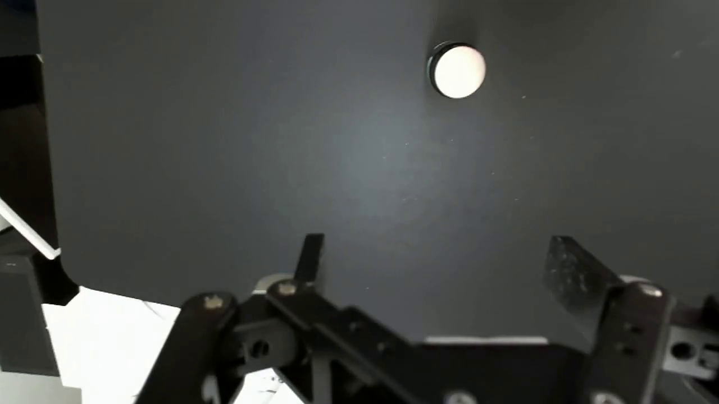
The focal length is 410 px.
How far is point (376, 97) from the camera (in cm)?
59.2
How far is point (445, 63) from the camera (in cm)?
46.0
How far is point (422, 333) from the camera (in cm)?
74.9
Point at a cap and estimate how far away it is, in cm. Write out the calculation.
Position in the image: (460, 72)
Endpoints: (454, 98), (457, 42)
Apparent size = √((457 - 454)² + (98 - 42)²) = 56 px
Real size ≈ 5.9 cm
Distance = focal length · real size / apparent size = 410 · 5.9 / 56 = 43.2 cm
